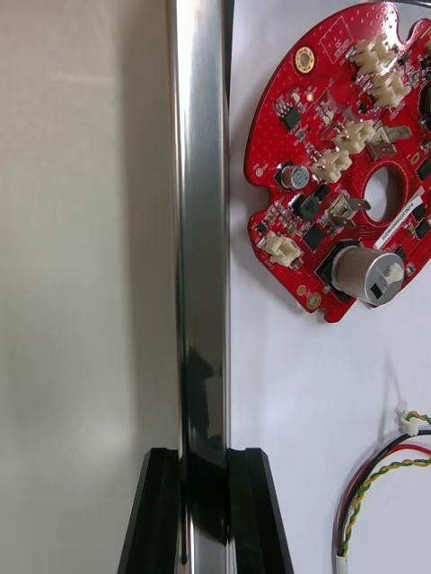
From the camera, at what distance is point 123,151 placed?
3.85 inches

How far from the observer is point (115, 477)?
0.368 ft

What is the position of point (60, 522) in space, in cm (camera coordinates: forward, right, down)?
(11.2, -4.7, 7.5)

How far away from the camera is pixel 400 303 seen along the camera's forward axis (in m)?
0.145

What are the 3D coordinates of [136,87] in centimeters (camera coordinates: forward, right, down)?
(9.6, -1.9, -5.4)

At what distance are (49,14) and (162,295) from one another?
0.254 feet

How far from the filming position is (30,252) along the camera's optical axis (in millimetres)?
96

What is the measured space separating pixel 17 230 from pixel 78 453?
7.0 cm

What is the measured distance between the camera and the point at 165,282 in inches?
4.24

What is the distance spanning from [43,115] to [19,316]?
54 mm

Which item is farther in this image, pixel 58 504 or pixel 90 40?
pixel 58 504

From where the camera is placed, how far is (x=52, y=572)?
0.375 feet

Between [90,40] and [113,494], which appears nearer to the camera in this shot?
[90,40]

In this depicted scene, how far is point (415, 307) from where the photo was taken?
0.147 m

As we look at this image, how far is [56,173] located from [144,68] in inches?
1.46

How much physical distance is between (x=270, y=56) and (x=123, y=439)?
0.423 feet

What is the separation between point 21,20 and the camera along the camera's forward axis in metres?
0.085

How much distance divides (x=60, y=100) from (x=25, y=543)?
0.132 metres

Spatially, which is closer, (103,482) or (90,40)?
(90,40)

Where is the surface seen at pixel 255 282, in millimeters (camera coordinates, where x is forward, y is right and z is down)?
(120, 16, -2)

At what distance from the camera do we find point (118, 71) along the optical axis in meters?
0.094
